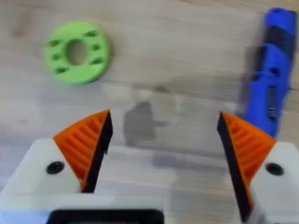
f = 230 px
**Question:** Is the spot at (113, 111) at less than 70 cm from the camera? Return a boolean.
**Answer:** True

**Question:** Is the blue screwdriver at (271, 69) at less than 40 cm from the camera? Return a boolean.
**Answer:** True

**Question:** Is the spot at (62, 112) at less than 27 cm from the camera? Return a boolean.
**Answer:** False

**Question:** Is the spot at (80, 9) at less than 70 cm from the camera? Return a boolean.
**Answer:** True

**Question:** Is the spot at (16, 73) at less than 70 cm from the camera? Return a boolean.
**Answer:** True

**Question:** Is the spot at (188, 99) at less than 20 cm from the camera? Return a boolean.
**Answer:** False

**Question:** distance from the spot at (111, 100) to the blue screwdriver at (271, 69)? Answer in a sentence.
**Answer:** The segment joining the spot at (111, 100) and the blue screwdriver at (271, 69) has a length of 23.9 cm.

